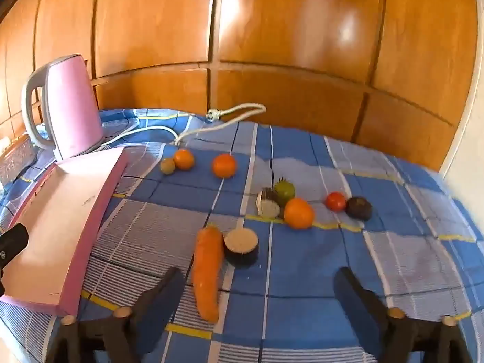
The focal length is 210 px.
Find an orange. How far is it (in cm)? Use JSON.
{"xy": [298, 211], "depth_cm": 24.7}
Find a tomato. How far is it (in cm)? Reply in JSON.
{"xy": [336, 202], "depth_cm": 28.5}
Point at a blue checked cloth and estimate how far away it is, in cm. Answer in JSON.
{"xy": [283, 349], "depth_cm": 14.4}
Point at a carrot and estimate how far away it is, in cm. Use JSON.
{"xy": [208, 250], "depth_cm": 19.1}
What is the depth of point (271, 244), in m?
0.235
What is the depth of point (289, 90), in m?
0.444
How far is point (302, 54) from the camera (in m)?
0.382
